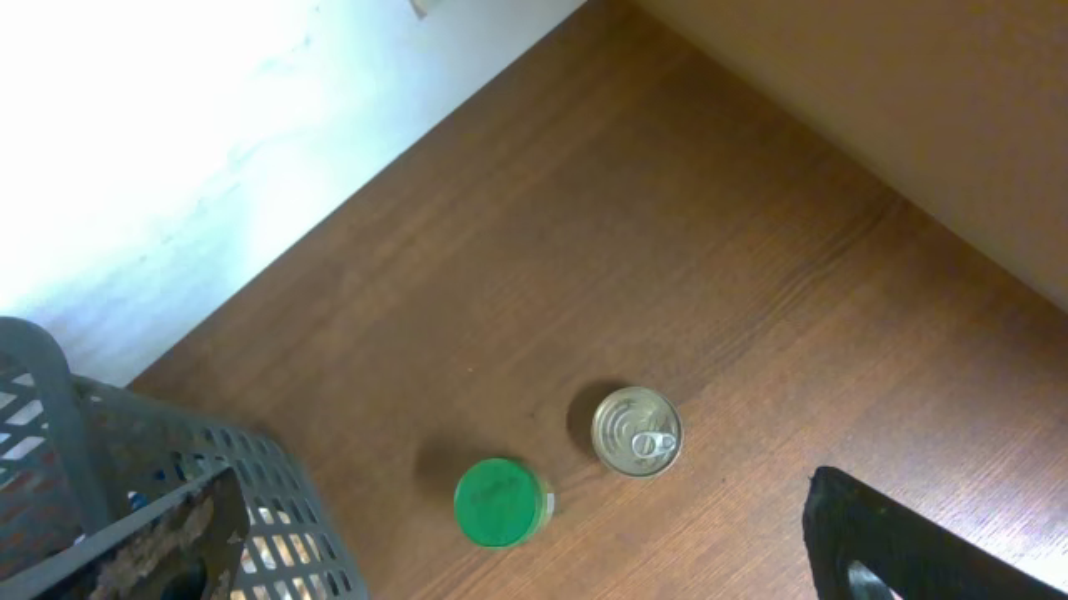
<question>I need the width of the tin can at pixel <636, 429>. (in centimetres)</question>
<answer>Just about 7.5 cm.</answer>
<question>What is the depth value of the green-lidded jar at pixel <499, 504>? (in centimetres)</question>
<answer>Approximately 41.3 cm.</answer>
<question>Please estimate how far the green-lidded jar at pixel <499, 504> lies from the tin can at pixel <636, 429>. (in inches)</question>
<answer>It's about 5.1 in.</answer>
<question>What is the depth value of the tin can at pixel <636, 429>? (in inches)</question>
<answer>Roughly 18.0 in.</answer>
